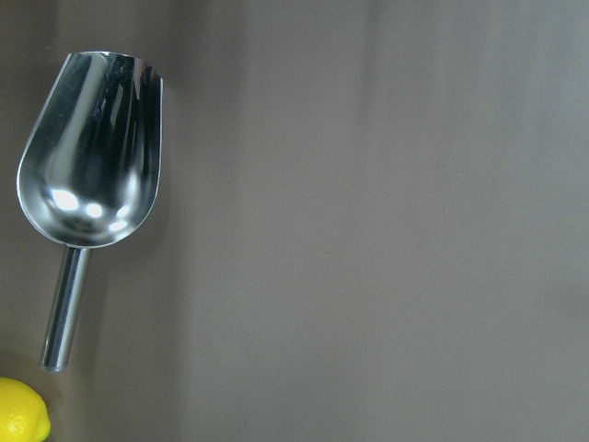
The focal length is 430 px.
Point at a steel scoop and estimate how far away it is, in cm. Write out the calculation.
Location: (92, 151)
Edge pixels: (16, 180), (132, 232)
Span in pixels = √((132 − 16)² + (232 − 180)²) = 127 px
True span ≈ 8.7 cm
Depth = focal length × true span / span in pixels = 430 × 8.7 / 127 = 29.5 cm
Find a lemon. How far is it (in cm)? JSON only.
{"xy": [17, 420], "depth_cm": 33.0}
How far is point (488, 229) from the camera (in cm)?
37.2
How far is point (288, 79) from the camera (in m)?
0.34
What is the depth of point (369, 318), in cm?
37.9
